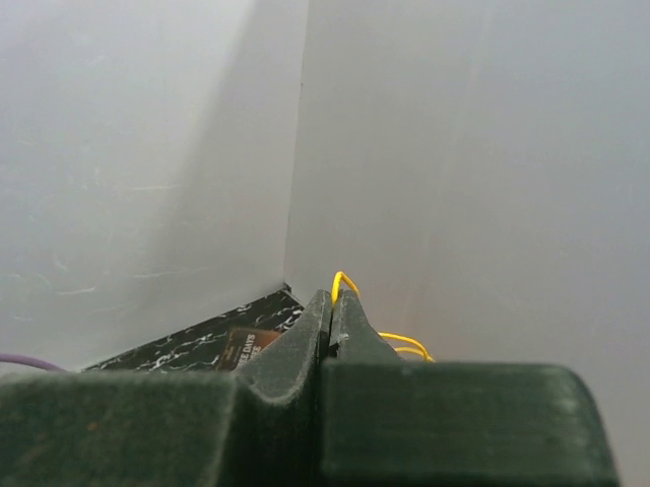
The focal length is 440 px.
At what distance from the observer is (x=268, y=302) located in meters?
1.105

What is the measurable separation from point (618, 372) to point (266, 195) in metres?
0.761

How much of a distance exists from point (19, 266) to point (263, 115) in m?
0.508

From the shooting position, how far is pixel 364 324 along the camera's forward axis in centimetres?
10.7

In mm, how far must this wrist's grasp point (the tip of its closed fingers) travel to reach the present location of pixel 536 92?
599

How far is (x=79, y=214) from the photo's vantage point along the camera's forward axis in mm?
773

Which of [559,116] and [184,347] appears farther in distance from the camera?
[184,347]

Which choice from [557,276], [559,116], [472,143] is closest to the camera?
[559,116]

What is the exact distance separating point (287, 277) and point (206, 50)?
59.1 centimetres

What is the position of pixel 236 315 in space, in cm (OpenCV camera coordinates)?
(-20.6, 16.8, 104.8)

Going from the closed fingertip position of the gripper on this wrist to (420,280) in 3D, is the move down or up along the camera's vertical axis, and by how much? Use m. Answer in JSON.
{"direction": "down", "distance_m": 0.053}

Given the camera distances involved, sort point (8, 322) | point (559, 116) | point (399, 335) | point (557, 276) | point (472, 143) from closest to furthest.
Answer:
point (559, 116)
point (557, 276)
point (472, 143)
point (8, 322)
point (399, 335)

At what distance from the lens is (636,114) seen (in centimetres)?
52.6

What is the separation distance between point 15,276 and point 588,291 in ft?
2.962

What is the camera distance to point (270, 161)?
0.989 meters

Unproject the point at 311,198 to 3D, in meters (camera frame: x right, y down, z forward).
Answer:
(-0.030, -0.104, 1.029)

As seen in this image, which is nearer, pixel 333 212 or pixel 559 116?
pixel 559 116

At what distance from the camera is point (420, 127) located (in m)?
0.769

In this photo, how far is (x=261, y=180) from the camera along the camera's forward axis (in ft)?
3.267

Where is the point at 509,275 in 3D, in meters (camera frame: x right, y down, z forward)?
(0.306, 0.053, 0.709)

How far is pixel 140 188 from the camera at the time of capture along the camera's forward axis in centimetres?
82.0

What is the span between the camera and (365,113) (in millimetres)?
851

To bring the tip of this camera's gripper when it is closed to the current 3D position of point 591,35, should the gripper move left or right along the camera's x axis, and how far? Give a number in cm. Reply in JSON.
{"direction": "right", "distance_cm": 34.2}

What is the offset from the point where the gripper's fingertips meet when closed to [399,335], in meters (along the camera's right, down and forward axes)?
(0.156, 0.176, 0.774)

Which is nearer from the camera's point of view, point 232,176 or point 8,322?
point 8,322

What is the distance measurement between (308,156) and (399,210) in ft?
0.894

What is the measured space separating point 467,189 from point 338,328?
680 millimetres
